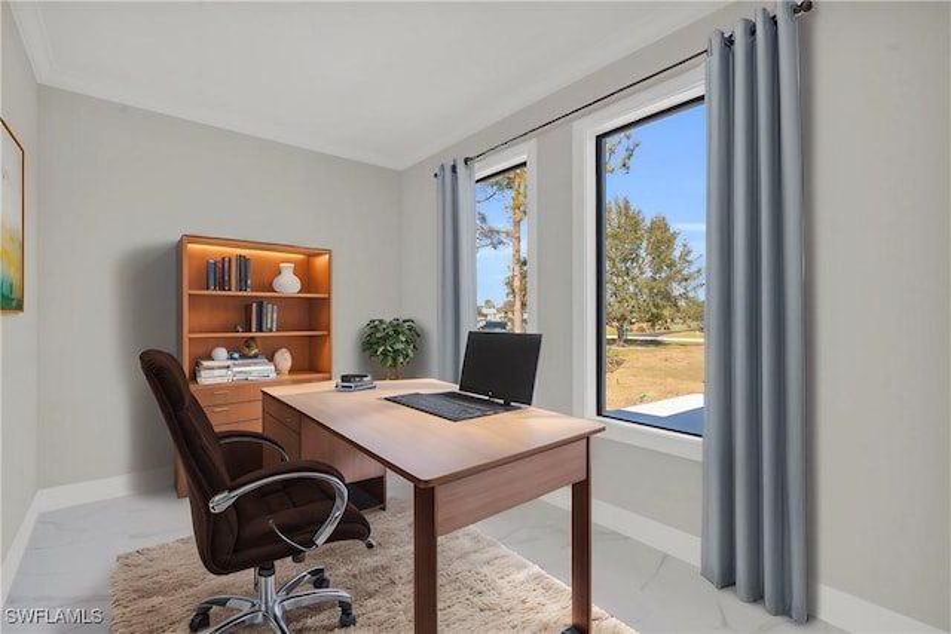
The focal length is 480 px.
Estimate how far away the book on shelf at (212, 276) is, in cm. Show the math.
Endpoints: (212, 259), (212, 290)
Real size ≈ 22.1 cm
Size in pixels = 290 - 259 = 31 px
Distance from the camera = focal length * real size / size in pixels = 480 * 22.1 / 31 = 342.2 cm
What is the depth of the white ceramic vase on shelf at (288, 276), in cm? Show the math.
Endpoints: (286, 262), (286, 293)
Real size ≈ 24.7 cm
Size in pixels = 293 - 262 = 31 px
Distance from the camera = focal length * real size / size in pixels = 480 * 24.7 / 31 = 382.5 cm
